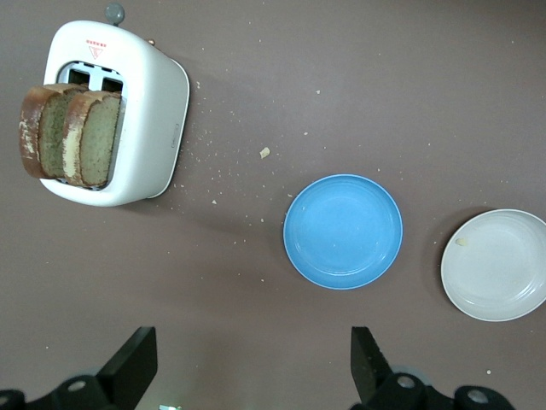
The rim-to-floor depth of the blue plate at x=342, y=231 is 0.016 metres.
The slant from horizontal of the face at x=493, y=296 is 13°.
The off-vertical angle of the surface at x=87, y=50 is 85°.
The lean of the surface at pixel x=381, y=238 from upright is 77°.
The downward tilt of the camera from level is 81°.
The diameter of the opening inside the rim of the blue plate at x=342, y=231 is 0.187 metres.
